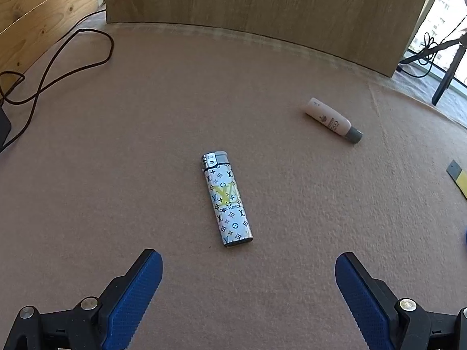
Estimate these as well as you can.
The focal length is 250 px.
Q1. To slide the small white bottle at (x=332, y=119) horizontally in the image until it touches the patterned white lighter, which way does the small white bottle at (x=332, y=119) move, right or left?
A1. left

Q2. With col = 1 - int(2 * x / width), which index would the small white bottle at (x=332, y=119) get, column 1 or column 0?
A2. column 0

